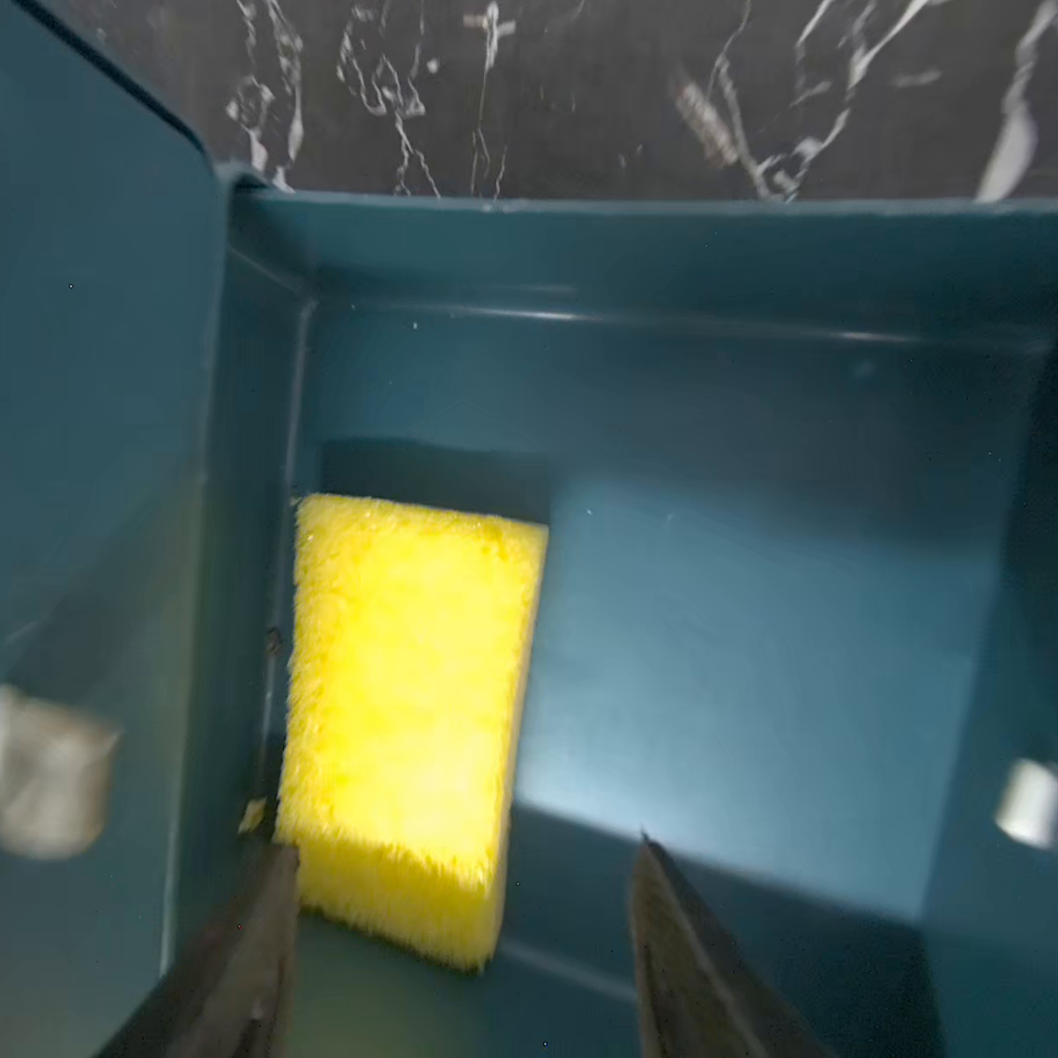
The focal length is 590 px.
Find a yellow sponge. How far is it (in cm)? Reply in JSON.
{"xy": [417, 582], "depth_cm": 15.9}
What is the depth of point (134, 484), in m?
0.098
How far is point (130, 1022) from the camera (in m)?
0.062
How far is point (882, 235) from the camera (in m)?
0.100
